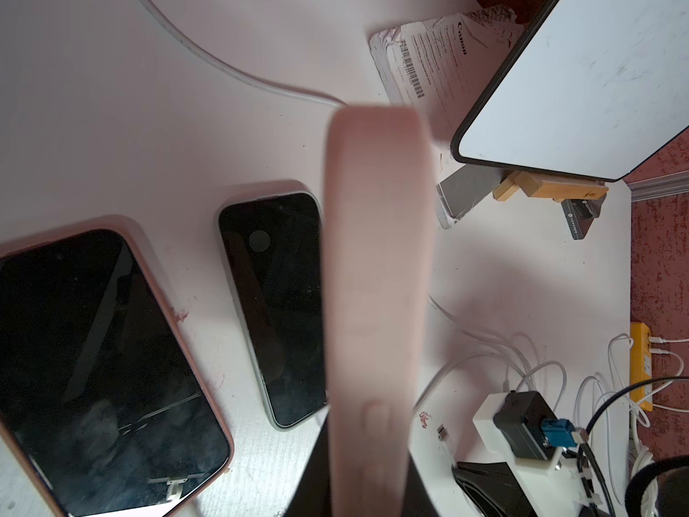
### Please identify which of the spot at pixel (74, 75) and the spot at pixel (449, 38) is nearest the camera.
the spot at pixel (74, 75)

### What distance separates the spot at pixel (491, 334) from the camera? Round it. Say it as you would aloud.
thirteen inches

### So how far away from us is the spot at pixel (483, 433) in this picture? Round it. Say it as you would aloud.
eight inches

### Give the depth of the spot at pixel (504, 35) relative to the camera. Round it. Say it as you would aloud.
fourteen inches

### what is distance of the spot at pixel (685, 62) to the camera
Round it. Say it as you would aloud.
ten inches

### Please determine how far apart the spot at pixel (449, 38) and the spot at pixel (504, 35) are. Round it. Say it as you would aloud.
four inches

